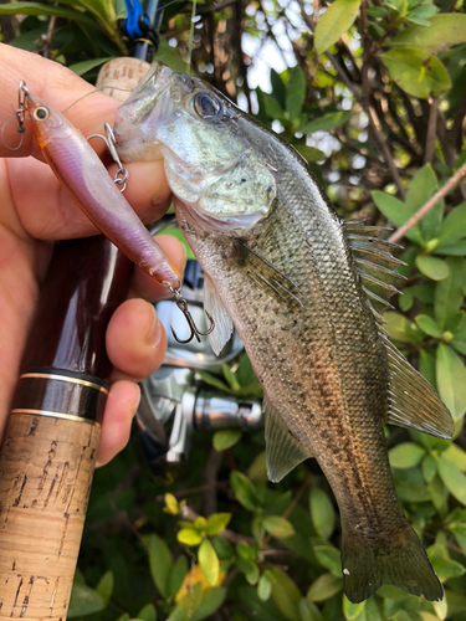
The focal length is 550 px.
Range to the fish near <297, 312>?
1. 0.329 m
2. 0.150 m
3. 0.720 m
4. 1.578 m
2
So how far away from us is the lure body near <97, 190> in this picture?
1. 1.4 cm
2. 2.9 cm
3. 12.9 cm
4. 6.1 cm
3
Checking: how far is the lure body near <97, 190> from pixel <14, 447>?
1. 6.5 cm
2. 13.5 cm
1
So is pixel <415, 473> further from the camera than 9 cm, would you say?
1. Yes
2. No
1
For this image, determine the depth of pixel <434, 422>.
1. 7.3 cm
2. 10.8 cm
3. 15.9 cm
3
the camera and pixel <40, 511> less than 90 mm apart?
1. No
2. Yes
1
